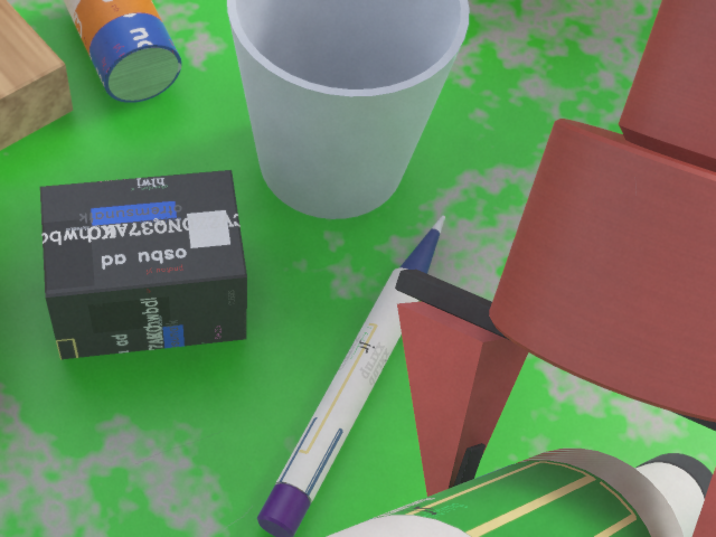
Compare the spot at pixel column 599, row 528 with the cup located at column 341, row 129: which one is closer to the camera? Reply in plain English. Of the spot at pixel column 599, row 528 and the cup located at column 341, row 129, nearest the camera position is the spot at pixel column 599, row 528.
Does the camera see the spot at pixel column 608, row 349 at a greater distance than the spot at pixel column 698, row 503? Nope
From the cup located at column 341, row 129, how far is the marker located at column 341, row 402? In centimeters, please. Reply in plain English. Straight-line distance, the cup located at column 341, row 129 to the marker located at column 341, row 402: 9.5 cm.
